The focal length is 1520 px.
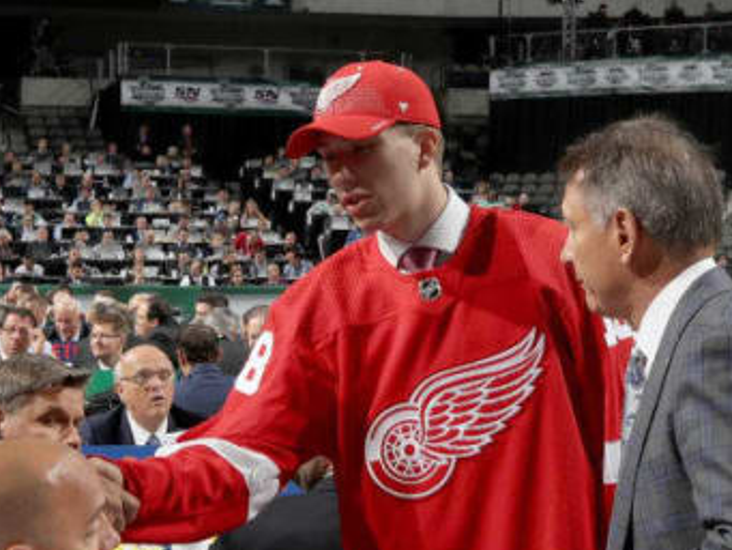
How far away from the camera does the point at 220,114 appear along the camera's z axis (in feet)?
98.5

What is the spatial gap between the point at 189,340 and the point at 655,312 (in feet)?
18.4

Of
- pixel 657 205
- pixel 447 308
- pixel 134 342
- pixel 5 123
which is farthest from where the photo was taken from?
pixel 5 123

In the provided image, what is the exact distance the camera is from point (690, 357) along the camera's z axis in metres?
2.13

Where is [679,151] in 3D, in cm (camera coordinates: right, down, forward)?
(46, -18, 226)

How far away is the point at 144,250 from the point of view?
75.6 ft

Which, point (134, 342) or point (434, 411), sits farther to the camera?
point (134, 342)

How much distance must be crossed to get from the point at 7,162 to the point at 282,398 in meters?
25.3

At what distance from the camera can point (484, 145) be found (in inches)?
1262

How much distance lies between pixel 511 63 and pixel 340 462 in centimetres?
2773

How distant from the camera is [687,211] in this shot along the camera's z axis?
2248 mm

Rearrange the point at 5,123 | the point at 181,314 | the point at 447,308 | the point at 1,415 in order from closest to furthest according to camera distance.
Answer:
the point at 447,308, the point at 1,415, the point at 181,314, the point at 5,123

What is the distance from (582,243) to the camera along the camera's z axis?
2.30 m

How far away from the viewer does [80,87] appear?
102 ft

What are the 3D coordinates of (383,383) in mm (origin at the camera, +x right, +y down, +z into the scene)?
(29, 187, 2633)

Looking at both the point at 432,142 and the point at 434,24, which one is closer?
the point at 432,142

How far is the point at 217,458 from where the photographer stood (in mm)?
2636

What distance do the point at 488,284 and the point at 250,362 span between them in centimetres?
46

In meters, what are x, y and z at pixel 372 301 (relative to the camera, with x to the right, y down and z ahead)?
(0.01, 0.05, 2.68)

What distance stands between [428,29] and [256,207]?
405 inches

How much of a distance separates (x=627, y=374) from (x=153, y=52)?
1163 inches

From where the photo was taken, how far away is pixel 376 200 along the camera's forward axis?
2715mm
